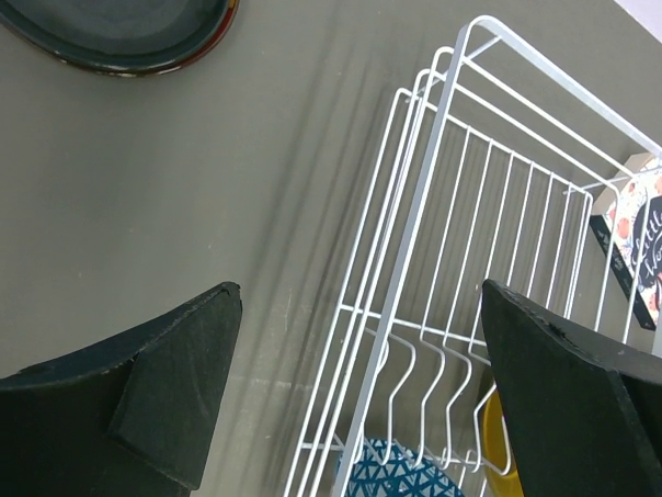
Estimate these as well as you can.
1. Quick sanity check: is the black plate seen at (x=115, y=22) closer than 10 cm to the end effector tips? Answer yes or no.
no
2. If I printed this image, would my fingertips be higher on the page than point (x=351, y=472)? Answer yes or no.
yes
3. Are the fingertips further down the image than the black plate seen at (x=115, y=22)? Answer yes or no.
yes
